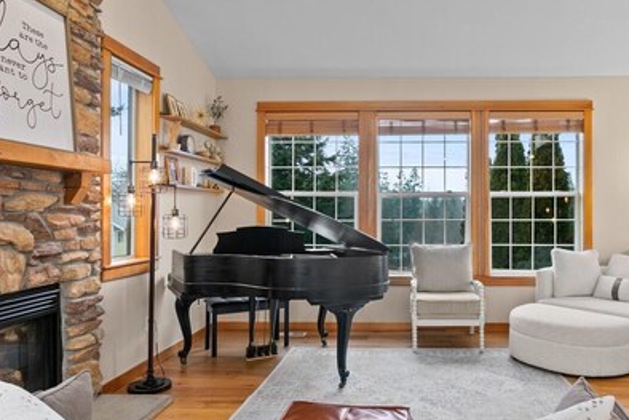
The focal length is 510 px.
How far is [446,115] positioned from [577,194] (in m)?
1.62

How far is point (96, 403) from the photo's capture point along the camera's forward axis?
3.45m

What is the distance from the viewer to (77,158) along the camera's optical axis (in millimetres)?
3119

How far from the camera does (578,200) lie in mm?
5051

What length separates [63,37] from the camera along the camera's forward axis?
3151 mm

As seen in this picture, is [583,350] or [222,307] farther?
[222,307]

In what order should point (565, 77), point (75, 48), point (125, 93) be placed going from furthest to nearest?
point (565, 77), point (125, 93), point (75, 48)

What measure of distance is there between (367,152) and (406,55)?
3.54ft

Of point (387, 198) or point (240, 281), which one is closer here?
point (240, 281)

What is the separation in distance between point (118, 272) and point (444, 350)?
2703mm

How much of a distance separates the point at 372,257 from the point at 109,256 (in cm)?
180

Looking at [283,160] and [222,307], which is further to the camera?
[283,160]

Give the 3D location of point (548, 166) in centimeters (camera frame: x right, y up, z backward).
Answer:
(250, 46, -513)

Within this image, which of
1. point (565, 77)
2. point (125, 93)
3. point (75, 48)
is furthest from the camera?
point (565, 77)

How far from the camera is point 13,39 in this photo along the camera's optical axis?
9.13 ft

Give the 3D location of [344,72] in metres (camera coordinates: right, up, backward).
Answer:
(0.33, 1.42, -5.30)

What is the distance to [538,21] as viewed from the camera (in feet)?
13.9

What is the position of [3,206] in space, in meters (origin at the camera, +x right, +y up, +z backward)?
(-1.52, 0.02, -2.82)

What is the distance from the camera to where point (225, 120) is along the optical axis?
5636 mm

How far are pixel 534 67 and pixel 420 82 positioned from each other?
1158mm

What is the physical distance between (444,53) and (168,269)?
320 cm

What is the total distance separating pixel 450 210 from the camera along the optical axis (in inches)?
209

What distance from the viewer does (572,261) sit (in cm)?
455
